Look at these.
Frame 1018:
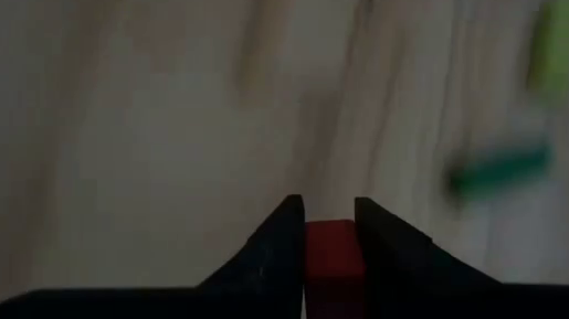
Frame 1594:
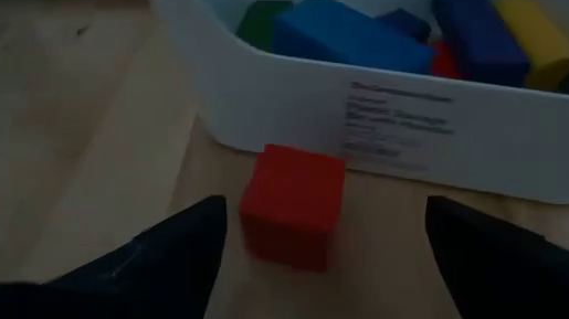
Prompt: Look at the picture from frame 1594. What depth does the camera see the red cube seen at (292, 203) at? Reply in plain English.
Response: Around 11.3 centimeters.

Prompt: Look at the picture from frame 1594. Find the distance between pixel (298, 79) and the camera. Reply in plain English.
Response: 11.8 centimeters.

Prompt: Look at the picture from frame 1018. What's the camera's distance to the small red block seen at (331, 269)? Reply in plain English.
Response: Estimated at 7.8 centimeters.

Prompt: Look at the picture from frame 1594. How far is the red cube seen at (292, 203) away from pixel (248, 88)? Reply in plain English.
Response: My estimate is 4.5 centimeters.

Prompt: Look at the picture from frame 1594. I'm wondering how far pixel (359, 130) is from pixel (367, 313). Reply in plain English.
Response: About 6.3 centimeters, straight-line.

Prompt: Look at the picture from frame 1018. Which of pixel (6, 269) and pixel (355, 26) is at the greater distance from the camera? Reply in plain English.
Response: The more distant is pixel (355, 26).

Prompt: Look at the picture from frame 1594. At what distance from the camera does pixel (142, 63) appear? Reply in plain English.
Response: It's about 20.9 centimeters away.

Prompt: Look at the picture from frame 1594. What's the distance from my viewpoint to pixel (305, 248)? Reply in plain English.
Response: The depth is 11.7 centimeters.

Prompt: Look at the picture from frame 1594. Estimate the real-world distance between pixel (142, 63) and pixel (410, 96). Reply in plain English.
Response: Around 16.0 centimeters, point to point.

